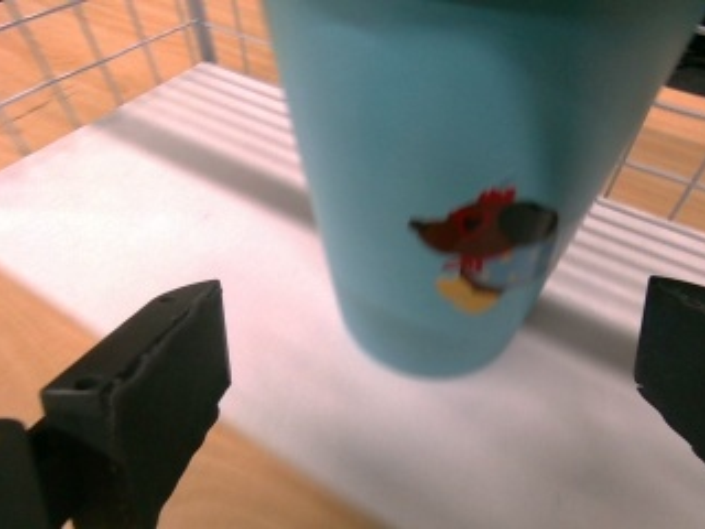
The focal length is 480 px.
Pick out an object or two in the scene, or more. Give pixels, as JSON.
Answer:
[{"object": "teal cup", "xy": [454, 175]}]

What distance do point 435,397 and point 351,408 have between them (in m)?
0.03

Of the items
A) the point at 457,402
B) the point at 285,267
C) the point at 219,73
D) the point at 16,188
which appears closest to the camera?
the point at 457,402

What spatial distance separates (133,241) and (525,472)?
17.0cm

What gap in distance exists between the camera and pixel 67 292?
0.621 feet

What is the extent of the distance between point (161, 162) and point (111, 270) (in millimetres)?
67

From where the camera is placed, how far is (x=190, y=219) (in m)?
0.21

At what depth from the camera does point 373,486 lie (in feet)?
0.45

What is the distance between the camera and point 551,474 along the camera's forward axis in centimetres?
13.6

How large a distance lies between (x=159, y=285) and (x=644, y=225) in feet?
0.67

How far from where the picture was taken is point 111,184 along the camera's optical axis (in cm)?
22.8

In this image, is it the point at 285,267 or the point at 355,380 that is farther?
the point at 285,267

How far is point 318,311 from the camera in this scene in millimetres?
176

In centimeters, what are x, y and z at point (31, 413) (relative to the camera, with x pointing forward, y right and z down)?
(16.7, -10.6, 4.9)

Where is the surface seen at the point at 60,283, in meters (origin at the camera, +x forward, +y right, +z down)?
(0.192, -0.111, 0.007)

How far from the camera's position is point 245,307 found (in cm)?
17.9

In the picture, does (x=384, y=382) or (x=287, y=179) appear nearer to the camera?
(x=384, y=382)

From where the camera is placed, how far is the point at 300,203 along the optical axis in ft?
0.70
